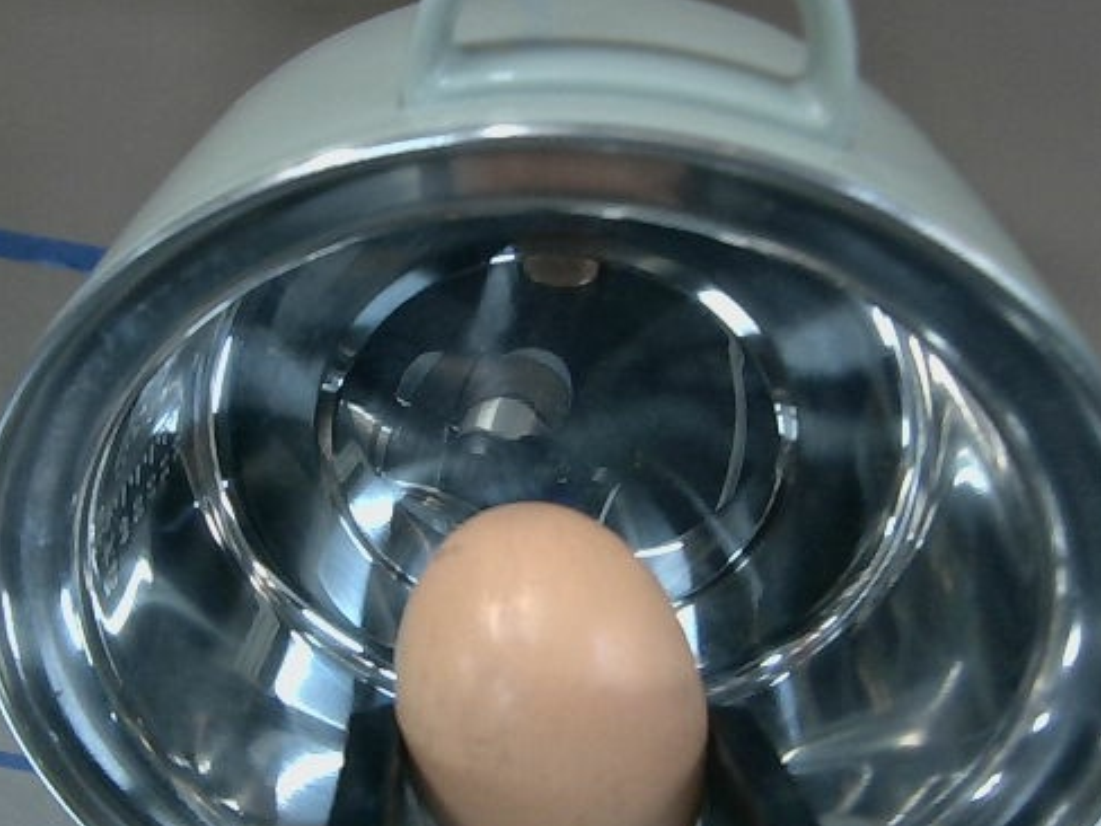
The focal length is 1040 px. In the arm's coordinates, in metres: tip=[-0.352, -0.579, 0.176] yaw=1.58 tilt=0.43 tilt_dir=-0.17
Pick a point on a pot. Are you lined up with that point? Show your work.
Pot: at (820, 441)
Spot straight below the gripper: (549, 768)
Offset right in the picture ≈ 0.072 m
Offset up in the picture ≈ -0.022 m (measured parallel to the ground, though from here the point appears above the landing spot)
Picture right, in the arm's axes = (cos(yaw), sin(yaw)) = (cos(1.58), sin(1.58)) = (-0.009, 1.000)
Picture up, in the arm's axes = (-sin(yaw), cos(yaw)) = (-1.000, -0.009)
Move = offset right × picture right + offset up × picture up = 0.072 × (-0.009, 1.000) + (-0.022) × (-1.000, -0.009) = (0.021, 0.072) m
New position = tip + move = (-0.352, -0.579) + (0.021, 0.072) = (-0.331, -0.507) m
Length of the move = √(0.021² + 0.072²) = 0.075 m
Lined up (within 0.02 m)? 0.075 ≥ 0.02, so no
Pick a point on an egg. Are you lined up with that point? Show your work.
Egg: at (549, 689)
Spot straight below the gripper: (549, 768)
Offset right in the picture ≈ -0.001 m
Offset up in the picture ≈ 0.028 m
Picture right, in the arm's axes = (cos(yaw), sin(yaw)) = (cos(1.58), sin(1.58)) = (-0.009, 1.000)
Picture up, in the arm's axes = (-sin(yaw), cos(yaw)) = (-1.000, -0.009)
Move = offset right × picture right + offset up × picture up = -0.001 × (-0.009, 1.000) + 0.028 × (-1.000, -0.009) = (-0.028, -0.001) m
New position = tip + move = (-0.352, -0.579) + (-0.028, -0.001) = (-0.380, -0.580) m
Length of the move = √((-0.028)² + (-0.001)²) = 0.028 m
Lined up (within 0.02 m)? 0.028 ≥ 0.02, so no
